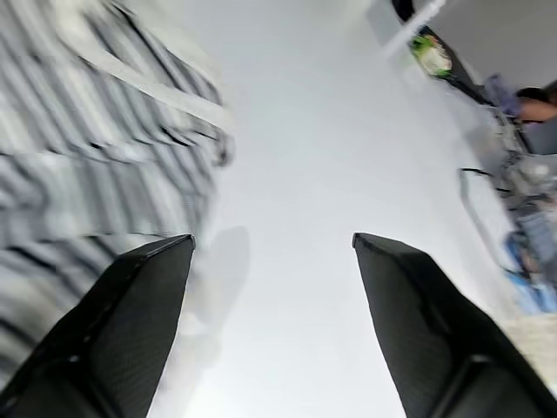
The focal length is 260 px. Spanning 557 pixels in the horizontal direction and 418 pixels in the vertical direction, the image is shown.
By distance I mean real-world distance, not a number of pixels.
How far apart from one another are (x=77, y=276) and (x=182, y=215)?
2.26 inches

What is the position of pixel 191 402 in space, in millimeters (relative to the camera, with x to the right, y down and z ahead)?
(-39, 80, 120)

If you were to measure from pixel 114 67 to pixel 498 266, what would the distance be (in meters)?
0.515

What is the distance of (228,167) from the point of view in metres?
0.188

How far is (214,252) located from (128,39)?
16.2 centimetres

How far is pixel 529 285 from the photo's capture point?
1.426ft

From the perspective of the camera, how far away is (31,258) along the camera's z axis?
10.9 centimetres

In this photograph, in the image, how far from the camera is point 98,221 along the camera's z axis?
129 mm

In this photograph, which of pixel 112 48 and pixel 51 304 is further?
pixel 112 48

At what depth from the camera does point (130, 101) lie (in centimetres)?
16.6

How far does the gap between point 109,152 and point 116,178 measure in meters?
0.017

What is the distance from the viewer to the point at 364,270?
9.5cm

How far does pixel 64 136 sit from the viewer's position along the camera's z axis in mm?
136

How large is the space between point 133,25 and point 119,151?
0.366ft

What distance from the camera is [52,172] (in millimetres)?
126

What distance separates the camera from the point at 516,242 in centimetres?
48.4

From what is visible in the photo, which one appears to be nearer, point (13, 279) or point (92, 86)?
point (13, 279)

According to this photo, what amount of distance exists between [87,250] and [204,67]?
170mm

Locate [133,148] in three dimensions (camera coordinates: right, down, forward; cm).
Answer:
(-8.4, -4.5, 15.5)

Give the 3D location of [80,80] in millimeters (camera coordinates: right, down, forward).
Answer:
(-115, -84, 153)

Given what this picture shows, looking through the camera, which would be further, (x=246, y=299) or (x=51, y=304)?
(x=246, y=299)
